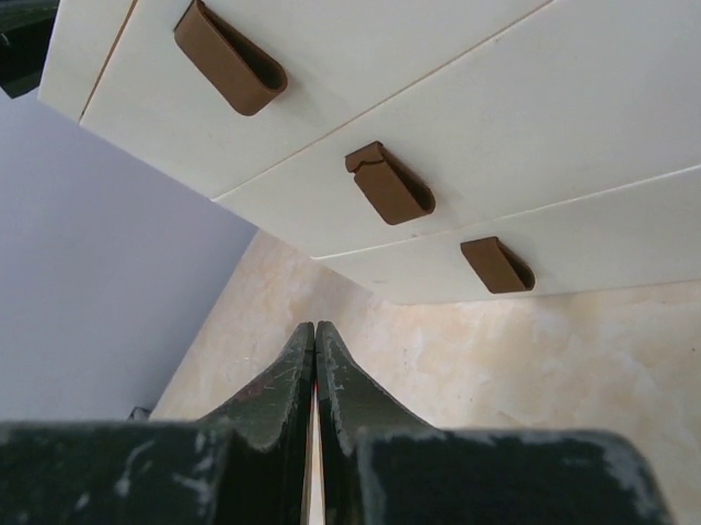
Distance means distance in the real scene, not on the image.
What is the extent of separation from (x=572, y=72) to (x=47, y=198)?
0.601m

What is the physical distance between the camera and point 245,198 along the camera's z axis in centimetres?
25.1

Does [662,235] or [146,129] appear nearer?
[662,235]

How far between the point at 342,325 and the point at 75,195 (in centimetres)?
40.1

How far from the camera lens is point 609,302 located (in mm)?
229

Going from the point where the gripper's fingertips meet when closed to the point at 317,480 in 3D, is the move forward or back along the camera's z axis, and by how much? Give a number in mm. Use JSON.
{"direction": "back", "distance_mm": 71}

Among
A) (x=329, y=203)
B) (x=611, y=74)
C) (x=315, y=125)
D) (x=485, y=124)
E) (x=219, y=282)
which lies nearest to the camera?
(x=611, y=74)

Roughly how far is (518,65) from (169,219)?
0.573 meters

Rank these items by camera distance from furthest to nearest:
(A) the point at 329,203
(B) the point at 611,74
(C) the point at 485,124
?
(A) the point at 329,203, (C) the point at 485,124, (B) the point at 611,74

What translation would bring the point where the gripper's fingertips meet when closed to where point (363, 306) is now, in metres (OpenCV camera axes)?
(0.020, 0.014, 0.227)

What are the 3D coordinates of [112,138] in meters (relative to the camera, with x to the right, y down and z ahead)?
(-0.119, -0.062, 0.231)

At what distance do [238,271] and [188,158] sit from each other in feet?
1.296

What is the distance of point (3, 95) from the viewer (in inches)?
19.97

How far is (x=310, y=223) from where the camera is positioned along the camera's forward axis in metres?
0.260

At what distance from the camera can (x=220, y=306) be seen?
605mm

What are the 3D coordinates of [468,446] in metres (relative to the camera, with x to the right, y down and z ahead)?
(0.008, 0.013, 0.034)

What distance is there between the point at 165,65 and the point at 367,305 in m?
0.243

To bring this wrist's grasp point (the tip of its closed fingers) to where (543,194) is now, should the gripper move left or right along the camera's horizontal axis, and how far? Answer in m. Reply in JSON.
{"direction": "right", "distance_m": 0.083}

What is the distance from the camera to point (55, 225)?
564mm

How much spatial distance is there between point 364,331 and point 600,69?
0.260 m

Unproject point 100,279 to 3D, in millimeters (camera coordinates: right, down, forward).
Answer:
(-329, 22, 605)

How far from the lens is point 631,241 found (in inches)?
7.56

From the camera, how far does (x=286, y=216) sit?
258mm

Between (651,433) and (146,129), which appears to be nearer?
(651,433)

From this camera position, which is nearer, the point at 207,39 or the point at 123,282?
the point at 207,39

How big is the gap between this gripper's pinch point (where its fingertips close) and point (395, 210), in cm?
6.8

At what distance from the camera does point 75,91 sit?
200mm
